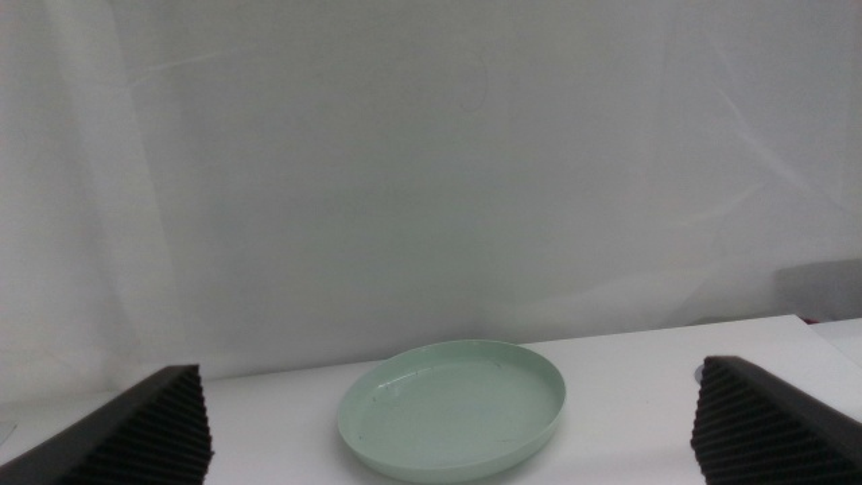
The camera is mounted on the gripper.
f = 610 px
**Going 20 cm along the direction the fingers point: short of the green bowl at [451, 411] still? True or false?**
true

